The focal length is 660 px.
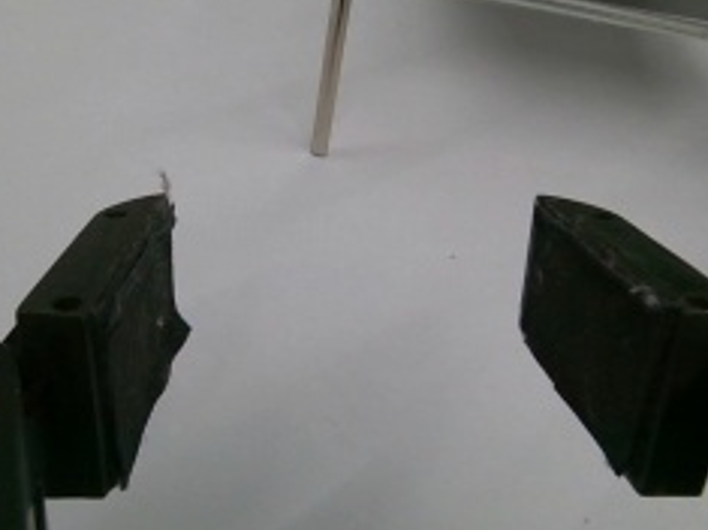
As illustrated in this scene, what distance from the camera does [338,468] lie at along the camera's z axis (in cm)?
15.6

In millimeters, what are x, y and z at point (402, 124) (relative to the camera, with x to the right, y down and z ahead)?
(18, -54, 254)

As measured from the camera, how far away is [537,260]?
0.10m

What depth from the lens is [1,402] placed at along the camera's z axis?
0.202 feet

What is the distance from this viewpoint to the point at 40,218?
0.615 ft

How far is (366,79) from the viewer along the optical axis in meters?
0.27

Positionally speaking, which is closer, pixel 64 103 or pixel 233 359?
pixel 233 359

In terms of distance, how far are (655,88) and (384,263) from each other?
189 mm

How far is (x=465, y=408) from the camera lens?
0.569ft

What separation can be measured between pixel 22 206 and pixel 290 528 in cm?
12.3

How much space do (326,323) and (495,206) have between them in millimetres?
83

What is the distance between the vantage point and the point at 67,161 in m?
0.20

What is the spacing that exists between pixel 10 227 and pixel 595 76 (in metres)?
0.26

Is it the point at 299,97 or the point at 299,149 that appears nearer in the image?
the point at 299,149

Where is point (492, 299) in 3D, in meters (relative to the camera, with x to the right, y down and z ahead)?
(0.041, 0.010, 0.201)

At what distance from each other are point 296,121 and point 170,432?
5.16 inches

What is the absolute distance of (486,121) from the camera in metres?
0.27

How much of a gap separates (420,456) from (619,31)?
0.28 metres

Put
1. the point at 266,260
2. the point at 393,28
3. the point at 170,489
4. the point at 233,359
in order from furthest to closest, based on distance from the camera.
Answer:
the point at 393,28 → the point at 266,260 → the point at 233,359 → the point at 170,489

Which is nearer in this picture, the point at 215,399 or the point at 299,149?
the point at 215,399

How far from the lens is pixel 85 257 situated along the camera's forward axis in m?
0.08

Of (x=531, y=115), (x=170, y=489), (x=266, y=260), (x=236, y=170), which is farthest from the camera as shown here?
(x=531, y=115)

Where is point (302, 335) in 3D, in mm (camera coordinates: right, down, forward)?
(-14, 19, 179)
